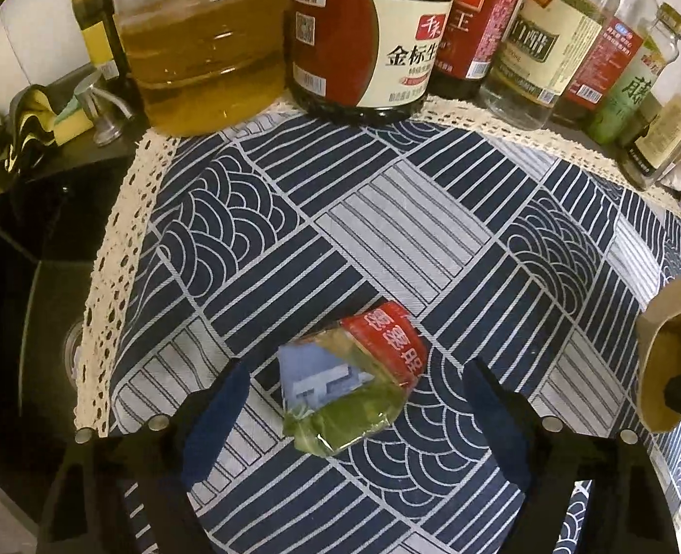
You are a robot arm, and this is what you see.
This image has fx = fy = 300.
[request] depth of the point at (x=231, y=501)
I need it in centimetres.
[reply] That's 10.3 centimetres.
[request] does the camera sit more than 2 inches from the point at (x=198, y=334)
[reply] yep
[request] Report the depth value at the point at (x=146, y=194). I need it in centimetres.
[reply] 15.6 centimetres or so.
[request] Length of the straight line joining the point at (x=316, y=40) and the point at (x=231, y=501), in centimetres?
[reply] Straight line: 23.8 centimetres.
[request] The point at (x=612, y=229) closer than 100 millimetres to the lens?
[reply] nope
